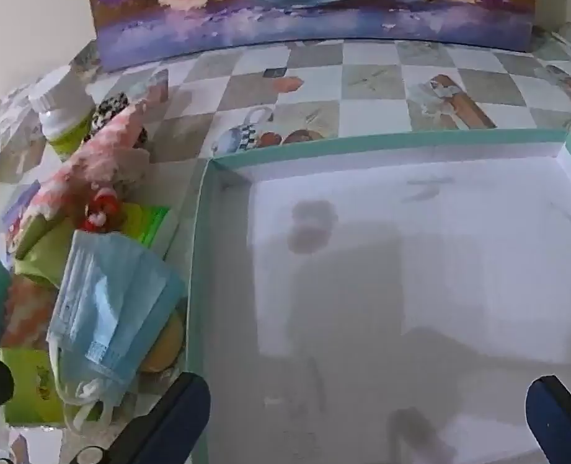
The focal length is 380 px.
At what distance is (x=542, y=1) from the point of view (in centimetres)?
39.4

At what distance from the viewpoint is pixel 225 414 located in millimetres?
193

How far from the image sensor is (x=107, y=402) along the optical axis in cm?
19.0

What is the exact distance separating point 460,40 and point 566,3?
219mm

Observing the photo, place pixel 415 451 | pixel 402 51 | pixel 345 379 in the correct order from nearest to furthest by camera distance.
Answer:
pixel 415 451 → pixel 345 379 → pixel 402 51

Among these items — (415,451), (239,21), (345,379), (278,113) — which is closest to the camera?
(415,451)

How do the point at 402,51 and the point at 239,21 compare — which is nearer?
the point at 402,51

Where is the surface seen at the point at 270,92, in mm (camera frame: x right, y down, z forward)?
(-19, -140, 367)

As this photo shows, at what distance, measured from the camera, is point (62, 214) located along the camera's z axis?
225 millimetres

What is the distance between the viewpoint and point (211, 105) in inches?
14.71

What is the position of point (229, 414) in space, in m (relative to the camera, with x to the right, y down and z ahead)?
(-0.034, 0.099, 0.193)

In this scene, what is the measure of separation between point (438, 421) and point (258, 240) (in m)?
0.16

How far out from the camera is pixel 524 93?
319 millimetres

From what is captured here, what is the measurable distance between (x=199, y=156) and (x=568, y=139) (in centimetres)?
31.7

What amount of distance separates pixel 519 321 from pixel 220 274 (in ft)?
0.62

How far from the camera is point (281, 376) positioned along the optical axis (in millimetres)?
201

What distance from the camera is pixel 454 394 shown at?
0.577 feet

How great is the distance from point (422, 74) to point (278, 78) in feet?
0.49

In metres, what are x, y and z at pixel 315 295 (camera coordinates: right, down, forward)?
(0.018, 0.038, 0.226)

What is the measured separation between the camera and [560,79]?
1.101 feet

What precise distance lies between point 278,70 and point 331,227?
22.4 cm

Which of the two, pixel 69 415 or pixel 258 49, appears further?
pixel 258 49

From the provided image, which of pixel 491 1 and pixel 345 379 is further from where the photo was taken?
pixel 491 1
